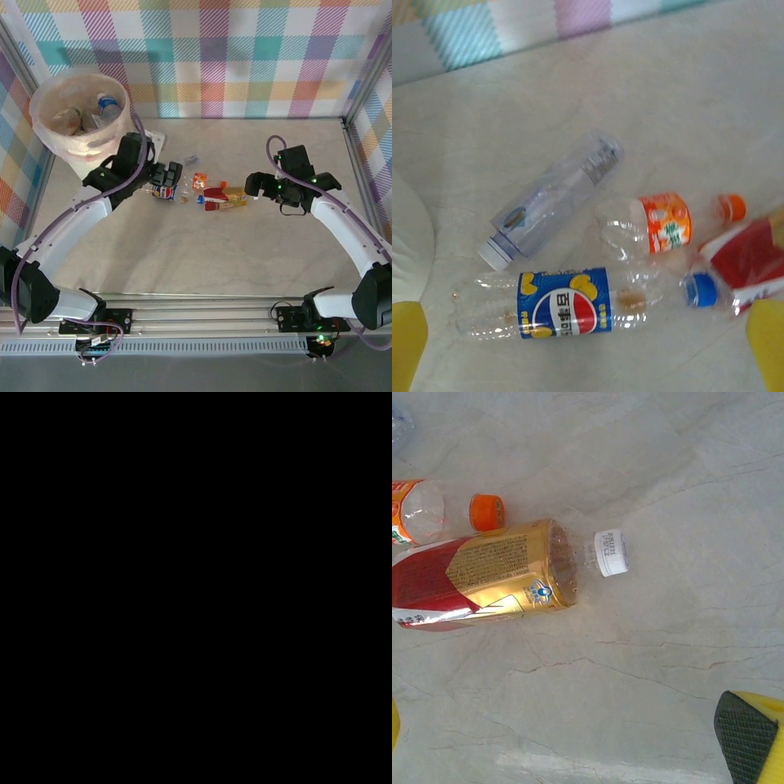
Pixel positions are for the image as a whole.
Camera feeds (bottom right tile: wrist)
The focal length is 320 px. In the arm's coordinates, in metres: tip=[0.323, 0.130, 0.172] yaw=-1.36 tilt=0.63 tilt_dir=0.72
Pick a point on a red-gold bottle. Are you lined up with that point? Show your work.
Red-gold bottle: pixel (478, 582)
Where the gripper would land if lowered straight down: (627, 651)
Error right in the image ≈ -0.089 m
Error up in the image ≈ 0.051 m
Image right, in the arm's axes = (cos(yaw), sin(yaw)) = (cos(-1.36), sin(-1.36)) = (0.209, -0.978)
Image up, in the arm's axes = (-sin(yaw), cos(yaw)) = (0.978, 0.209)
Move = error right × image right + error up × image up = -0.089 × (0.209, -0.978) + 0.051 × (0.978, 0.209) = (0.031, 0.098) m
Target = tip + move = (0.323, 0.130) + (0.031, 0.098) = (0.354, 0.228) m
Distance to move = √(0.031² + 0.098²) = 0.103 m
Lined up (within 0.02 m)? 0.103 ≥ 0.02, so no
